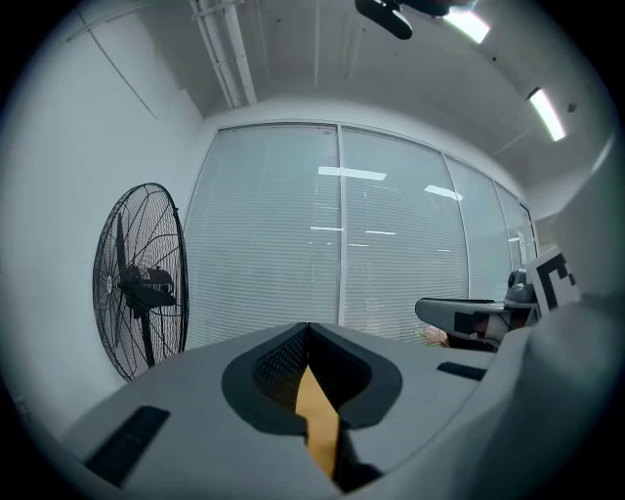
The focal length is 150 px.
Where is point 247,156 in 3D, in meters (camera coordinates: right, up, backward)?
(-0.520, 0.753, -1.011)

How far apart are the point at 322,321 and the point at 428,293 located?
30.14 inches

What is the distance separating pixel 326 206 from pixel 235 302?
2.767ft

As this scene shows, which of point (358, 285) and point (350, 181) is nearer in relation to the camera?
point (358, 285)

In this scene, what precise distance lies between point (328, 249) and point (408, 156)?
117.6 centimetres

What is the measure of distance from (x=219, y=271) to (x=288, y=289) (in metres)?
0.467

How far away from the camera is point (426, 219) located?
0.965 m

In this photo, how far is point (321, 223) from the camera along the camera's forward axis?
92.8 centimetres

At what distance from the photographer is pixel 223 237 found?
35.09 inches

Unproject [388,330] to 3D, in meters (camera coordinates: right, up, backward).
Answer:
(0.484, -0.513, -0.813)

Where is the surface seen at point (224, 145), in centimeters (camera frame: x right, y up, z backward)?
(-78.7, 94.3, -103.3)

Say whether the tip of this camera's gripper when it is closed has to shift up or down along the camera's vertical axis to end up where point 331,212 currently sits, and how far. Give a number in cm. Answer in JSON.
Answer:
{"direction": "up", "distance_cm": 30.3}

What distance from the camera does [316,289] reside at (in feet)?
2.796

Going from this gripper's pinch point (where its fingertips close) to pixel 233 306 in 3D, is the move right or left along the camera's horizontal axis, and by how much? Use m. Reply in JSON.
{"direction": "left", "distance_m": 0.493}

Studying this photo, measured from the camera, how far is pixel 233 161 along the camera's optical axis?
3.280ft

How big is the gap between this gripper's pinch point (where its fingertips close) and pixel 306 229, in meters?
0.828

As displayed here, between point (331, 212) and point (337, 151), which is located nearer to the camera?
point (331, 212)

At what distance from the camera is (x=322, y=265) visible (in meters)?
0.880

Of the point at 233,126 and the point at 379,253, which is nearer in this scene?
the point at 379,253

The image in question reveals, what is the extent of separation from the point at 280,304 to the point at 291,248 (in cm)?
34.0

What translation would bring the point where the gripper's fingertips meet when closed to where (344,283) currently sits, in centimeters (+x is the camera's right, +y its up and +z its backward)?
(18.3, -14.7, -74.8)

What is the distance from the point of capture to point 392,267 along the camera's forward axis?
0.889 m

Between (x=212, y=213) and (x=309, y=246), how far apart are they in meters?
0.734

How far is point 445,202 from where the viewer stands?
3.312 feet

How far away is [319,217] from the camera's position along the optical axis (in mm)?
935
